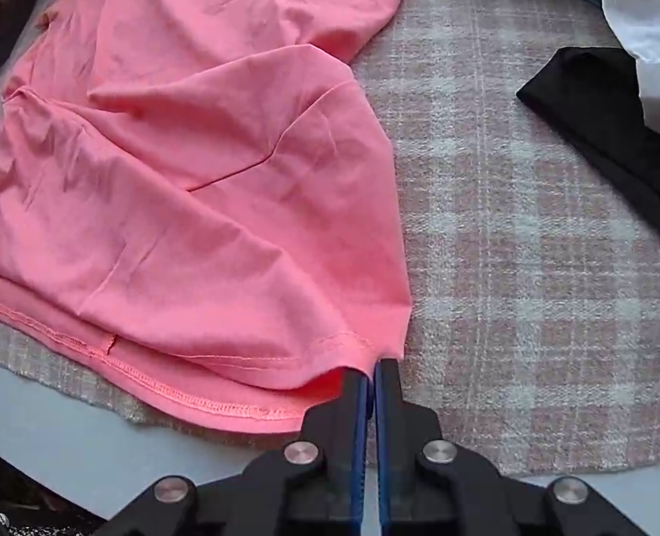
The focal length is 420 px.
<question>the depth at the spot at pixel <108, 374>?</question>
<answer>210 millimetres</answer>
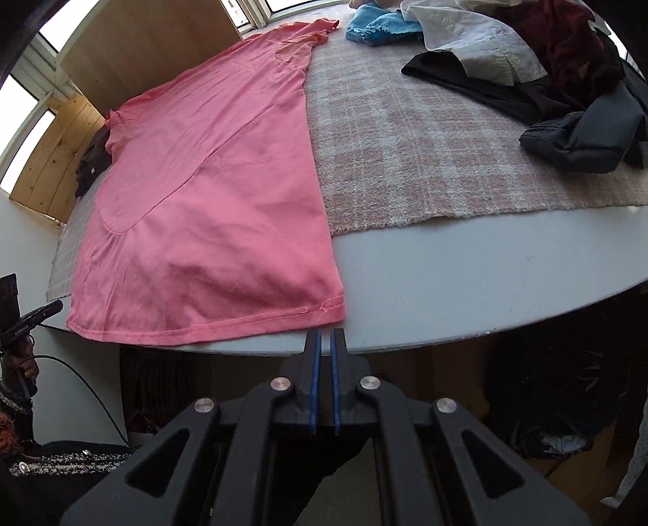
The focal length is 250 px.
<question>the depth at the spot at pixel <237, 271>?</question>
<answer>181 millimetres</answer>
